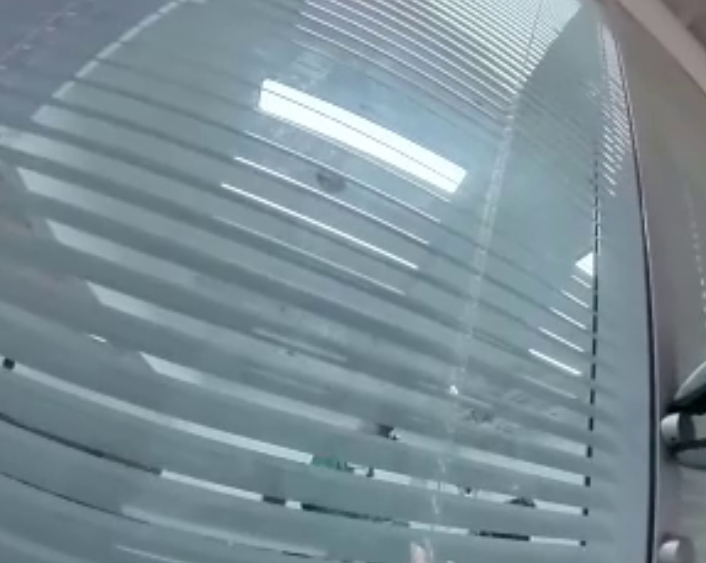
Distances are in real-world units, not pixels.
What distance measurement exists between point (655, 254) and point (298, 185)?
1.039ft

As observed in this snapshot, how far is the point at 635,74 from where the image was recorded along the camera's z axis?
0.58 meters

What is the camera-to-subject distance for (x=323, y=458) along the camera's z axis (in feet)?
0.56

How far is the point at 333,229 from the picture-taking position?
23.4cm

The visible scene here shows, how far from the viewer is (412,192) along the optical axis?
0.870 ft

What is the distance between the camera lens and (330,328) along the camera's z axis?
204 millimetres

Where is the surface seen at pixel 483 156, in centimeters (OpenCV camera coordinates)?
(10.1, -10.9, 30.7)

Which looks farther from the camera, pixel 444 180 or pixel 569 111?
pixel 569 111

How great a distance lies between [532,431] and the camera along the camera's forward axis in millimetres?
197

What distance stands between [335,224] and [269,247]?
4.1 centimetres

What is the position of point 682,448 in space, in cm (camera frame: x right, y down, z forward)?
(21.8, 10.5, 16.5)

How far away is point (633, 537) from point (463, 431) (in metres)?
0.15

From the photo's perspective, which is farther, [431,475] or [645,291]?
[645,291]

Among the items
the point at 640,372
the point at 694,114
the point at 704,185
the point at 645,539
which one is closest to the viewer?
the point at 645,539

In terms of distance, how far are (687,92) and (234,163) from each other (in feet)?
3.86

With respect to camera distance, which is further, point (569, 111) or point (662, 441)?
point (569, 111)

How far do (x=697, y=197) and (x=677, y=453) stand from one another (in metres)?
0.54

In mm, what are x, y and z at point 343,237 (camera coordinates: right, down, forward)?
(-6, -26, 233)

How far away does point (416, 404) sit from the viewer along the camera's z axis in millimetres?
192

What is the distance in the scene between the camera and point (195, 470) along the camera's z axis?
15.8 cm

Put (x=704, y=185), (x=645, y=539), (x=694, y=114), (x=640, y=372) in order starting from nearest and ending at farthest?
(x=645, y=539) < (x=640, y=372) < (x=704, y=185) < (x=694, y=114)

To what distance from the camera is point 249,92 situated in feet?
0.90

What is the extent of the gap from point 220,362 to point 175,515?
0.232 feet
